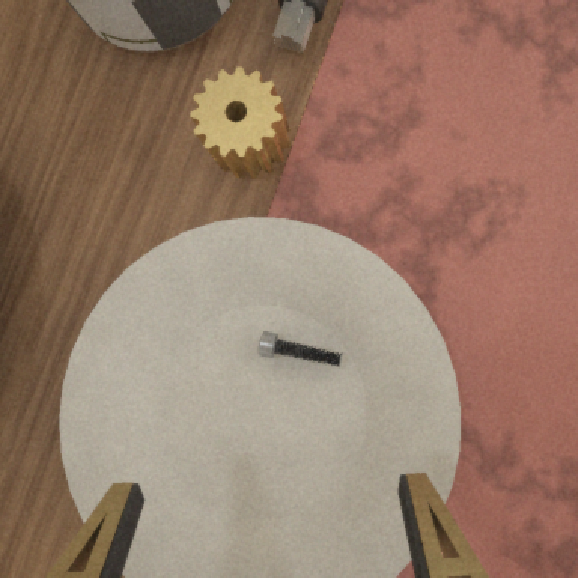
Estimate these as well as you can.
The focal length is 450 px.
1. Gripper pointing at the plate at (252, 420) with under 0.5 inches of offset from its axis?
no
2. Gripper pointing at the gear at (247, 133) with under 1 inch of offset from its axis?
no
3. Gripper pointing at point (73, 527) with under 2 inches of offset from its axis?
no
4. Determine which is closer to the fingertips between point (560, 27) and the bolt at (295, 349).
bolt at (295, 349)
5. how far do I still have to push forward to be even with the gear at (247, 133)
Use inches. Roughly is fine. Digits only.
4
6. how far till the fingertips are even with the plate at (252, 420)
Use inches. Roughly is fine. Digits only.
2
